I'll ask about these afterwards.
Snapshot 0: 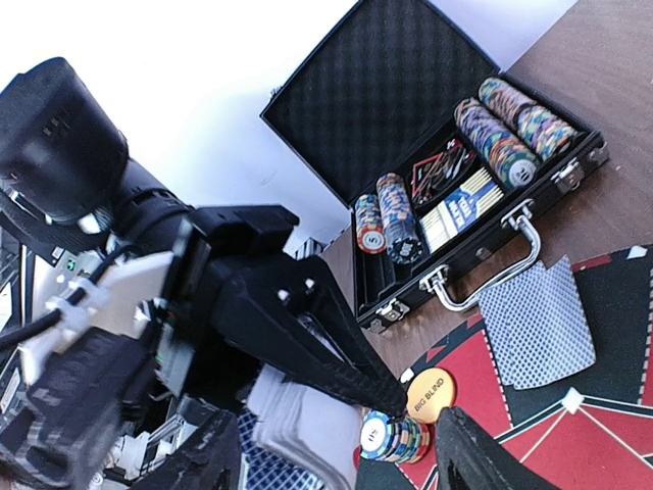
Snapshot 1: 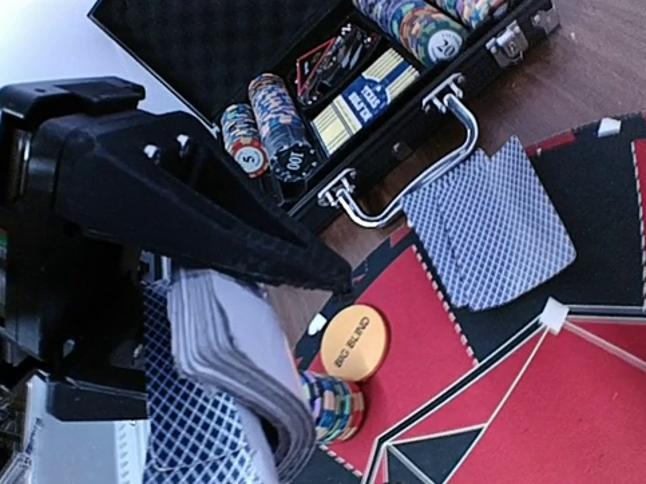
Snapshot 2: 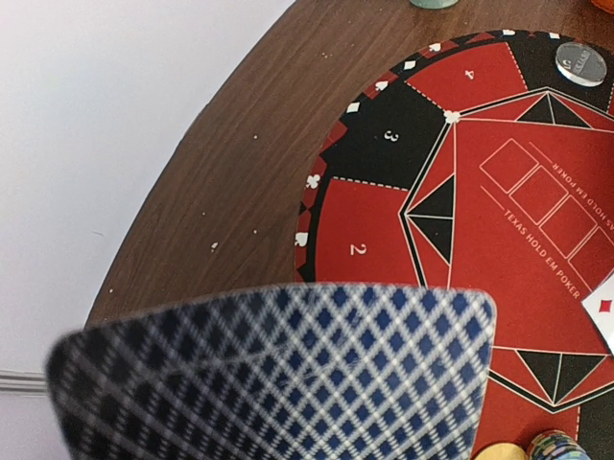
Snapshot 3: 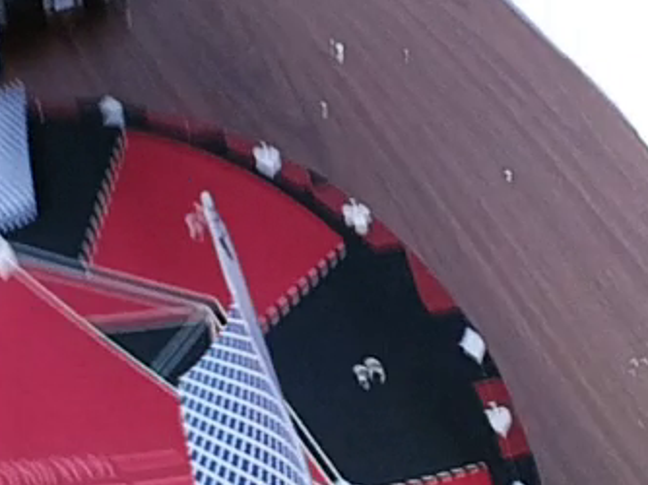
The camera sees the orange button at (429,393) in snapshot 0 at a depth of 260 mm.
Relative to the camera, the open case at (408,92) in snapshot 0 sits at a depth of 434 mm.
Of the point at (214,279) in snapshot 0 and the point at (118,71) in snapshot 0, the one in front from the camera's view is the point at (214,279) in snapshot 0.
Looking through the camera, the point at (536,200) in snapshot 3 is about 397 mm away.
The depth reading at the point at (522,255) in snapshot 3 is 374 mm.
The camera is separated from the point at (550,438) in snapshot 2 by 159 mm.
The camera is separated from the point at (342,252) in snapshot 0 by 542 mm.
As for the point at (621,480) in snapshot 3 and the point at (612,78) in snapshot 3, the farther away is the point at (612,78) in snapshot 3.
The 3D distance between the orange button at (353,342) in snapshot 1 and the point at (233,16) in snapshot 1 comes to 361 mm.
